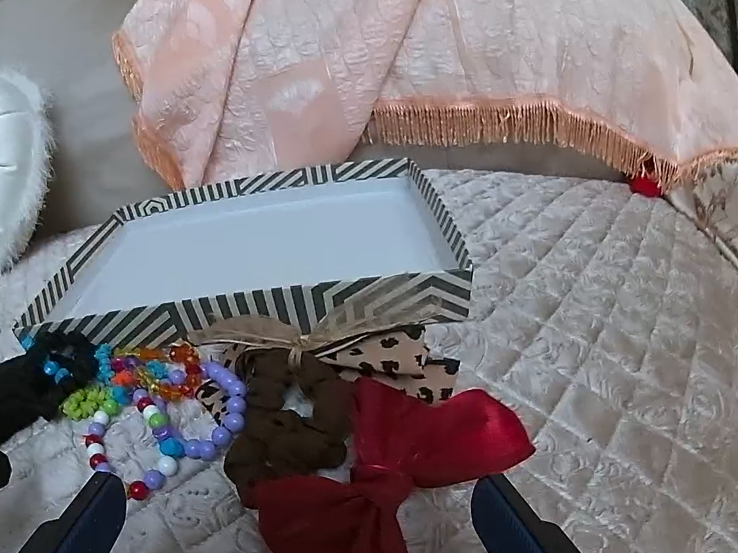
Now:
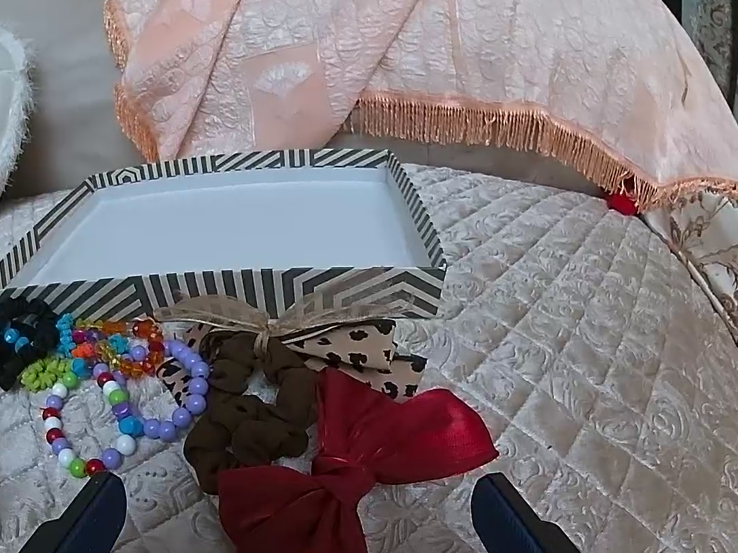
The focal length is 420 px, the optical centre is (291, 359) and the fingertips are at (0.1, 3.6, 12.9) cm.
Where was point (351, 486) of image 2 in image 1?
[390, 492]
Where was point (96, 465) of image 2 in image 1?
[138, 486]
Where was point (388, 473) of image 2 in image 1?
[425, 477]
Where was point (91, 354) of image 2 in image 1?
[130, 380]
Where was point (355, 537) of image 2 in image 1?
[396, 542]
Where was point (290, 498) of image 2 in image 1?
[327, 507]
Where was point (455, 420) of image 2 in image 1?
[490, 419]
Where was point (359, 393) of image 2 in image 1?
[394, 400]
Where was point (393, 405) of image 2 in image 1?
[428, 410]
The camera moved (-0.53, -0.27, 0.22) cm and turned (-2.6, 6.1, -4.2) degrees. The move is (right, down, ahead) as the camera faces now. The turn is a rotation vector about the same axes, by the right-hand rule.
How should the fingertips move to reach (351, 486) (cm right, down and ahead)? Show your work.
Match in image 1: (390, 492)
Lens distortion: too large to triangulate
Depth ≈ 14.6 cm
Right of the camera ≈ 2.2 cm
Down from the camera ≈ 4.6 cm
From the fingertips = (right, down, depth) − fingertips = (2.2, 4.6, 14.6) − (0.1, 3.6, 12.9) = (2.1, 1.0, 1.7) cm
If I closed now, would that point be between the fingertips? maybe
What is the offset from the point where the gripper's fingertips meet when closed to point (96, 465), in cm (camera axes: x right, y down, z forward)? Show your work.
Match in image 1: (138, 486)
Lens distortion: too large to triangulate
Depth ≈ 17.1 cm
Right of the camera ≈ -8.8 cm
Down from the camera ≈ 4.8 cm
From the fingertips = (right, down, depth) − fingertips = (-8.8, 4.8, 17.1) − (0.1, 3.6, 12.9) = (-8.9, 1.2, 4.2) cm
If I closed now, would that point be between the fingertips? no
